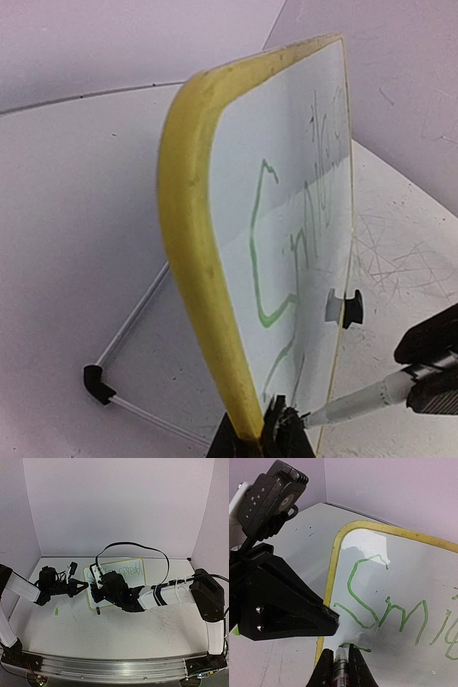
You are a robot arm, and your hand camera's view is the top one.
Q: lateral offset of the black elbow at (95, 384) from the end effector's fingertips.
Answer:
10.1cm to the left
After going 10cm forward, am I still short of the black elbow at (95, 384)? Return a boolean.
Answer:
False
